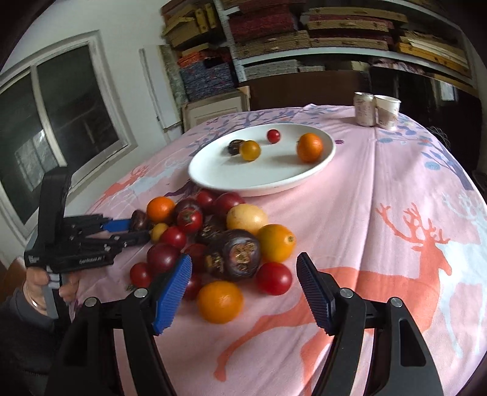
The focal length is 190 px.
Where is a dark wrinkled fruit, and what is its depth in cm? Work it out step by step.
Pixel: (232, 257)
Opposite edges: (205, 255), (261, 255)
Size in the image = 261 - 205 = 56 px
True size ~ 4.4 cm
Depth = focal length * true size / size in the image = 190 * 4.4 / 56 = 14.9 cm
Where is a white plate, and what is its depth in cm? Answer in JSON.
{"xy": [278, 171], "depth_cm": 29.2}
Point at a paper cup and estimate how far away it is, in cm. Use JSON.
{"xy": [388, 106], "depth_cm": 31.1}
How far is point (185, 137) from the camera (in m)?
0.63
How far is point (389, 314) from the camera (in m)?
0.05
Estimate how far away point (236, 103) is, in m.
1.25
